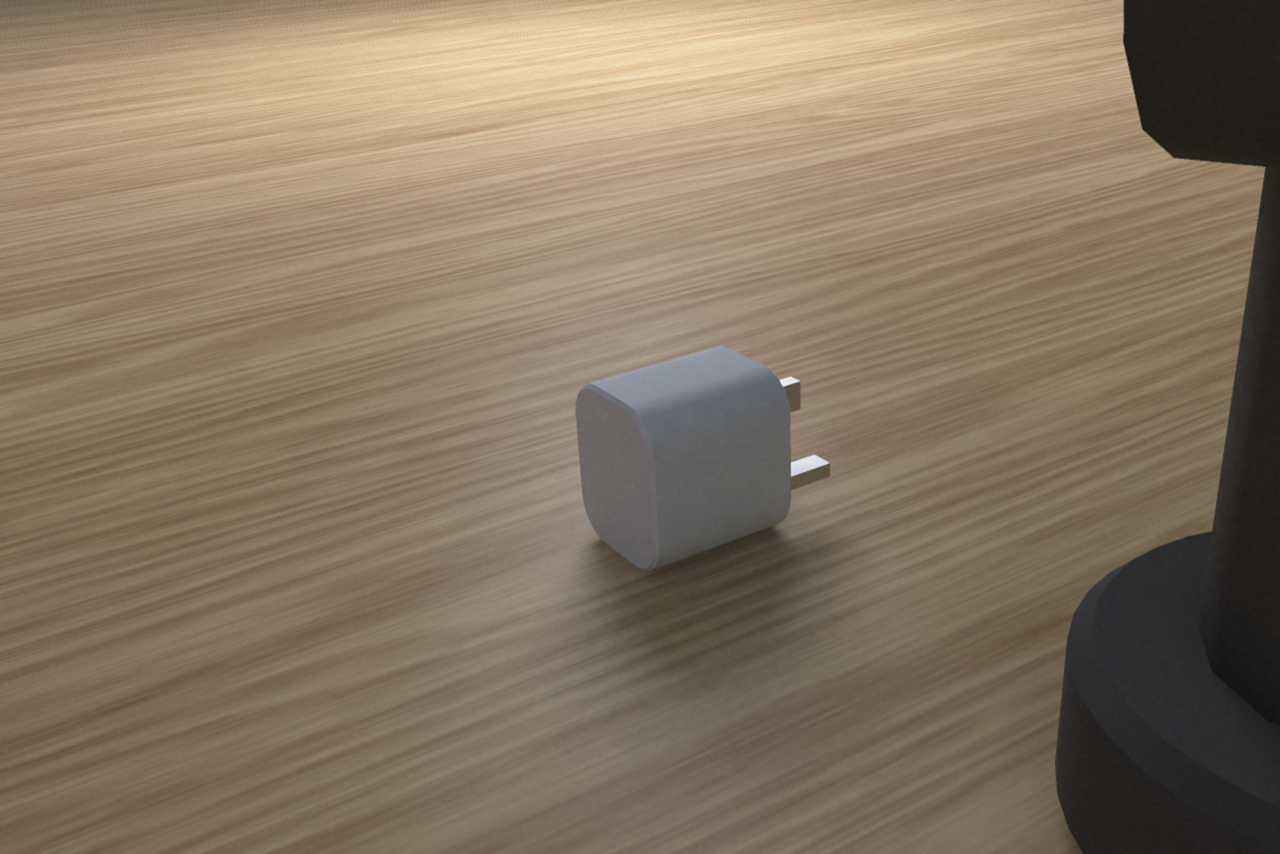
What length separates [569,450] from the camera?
0.381 m

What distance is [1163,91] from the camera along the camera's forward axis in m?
0.172

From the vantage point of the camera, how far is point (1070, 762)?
21.9cm

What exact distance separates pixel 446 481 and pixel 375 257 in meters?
0.240

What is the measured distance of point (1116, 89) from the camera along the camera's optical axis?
84.2cm

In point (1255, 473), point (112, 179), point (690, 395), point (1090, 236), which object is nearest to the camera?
point (1255, 473)

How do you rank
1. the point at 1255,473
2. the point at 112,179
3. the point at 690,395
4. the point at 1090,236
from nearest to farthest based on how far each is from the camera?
the point at 1255,473 → the point at 690,395 → the point at 1090,236 → the point at 112,179

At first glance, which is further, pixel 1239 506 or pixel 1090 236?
pixel 1090 236

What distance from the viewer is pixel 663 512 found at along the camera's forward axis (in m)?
0.302

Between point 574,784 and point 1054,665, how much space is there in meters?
0.105

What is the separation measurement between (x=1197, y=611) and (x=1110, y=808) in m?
0.042

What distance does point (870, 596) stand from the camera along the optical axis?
29.9cm

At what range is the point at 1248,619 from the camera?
197mm

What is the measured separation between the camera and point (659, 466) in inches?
11.67

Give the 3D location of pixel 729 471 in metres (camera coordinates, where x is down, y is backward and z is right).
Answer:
(0.011, -0.309, 0.022)

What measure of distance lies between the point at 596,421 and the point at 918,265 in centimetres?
25.4

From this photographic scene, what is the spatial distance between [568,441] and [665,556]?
0.089 m

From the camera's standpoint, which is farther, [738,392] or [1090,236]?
[1090,236]

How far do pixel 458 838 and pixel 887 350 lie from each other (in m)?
0.259

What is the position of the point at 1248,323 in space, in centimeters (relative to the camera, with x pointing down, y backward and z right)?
(-1.6, -19.4, 9.2)

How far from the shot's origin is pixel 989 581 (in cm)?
30.2

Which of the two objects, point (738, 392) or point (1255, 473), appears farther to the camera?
point (738, 392)

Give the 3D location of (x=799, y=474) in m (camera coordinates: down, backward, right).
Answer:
(0.012, -0.327, 0.041)
